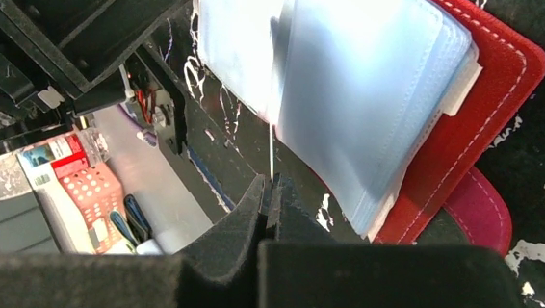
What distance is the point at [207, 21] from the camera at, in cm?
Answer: Roughly 20.7 centimeters.
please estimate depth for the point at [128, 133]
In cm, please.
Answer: Roughly 52.9 centimeters.
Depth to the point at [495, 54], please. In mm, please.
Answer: Roughly 101 millimeters.
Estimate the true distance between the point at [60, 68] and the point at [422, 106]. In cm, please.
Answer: Roughly 15.4 centimeters.
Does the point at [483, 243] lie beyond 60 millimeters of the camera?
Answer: Yes.
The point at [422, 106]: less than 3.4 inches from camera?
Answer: No.
